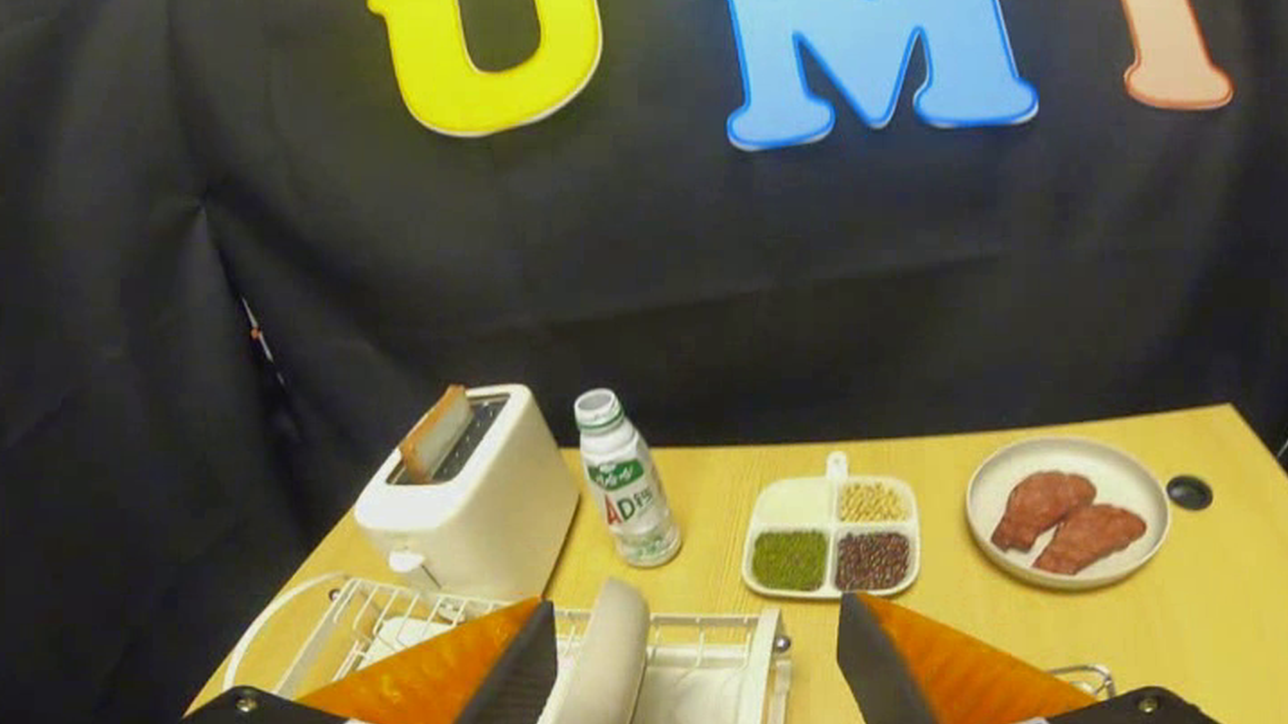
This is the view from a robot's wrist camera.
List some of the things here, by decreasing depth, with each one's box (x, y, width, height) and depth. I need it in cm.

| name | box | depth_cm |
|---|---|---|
| white divided tray | [742, 451, 178, 149] | 55.3 |
| bread slice | [399, 384, 73, 99] | 47.9 |
| brown meat piece | [992, 471, 104, 81] | 47.5 |
| white plate | [966, 437, 205, 154] | 47.2 |
| white bottle | [573, 388, 108, 180] | 46.7 |
| white toaster | [354, 384, 226, 218] | 44.2 |
| brown meat piece | [1033, 503, 115, 74] | 41.8 |

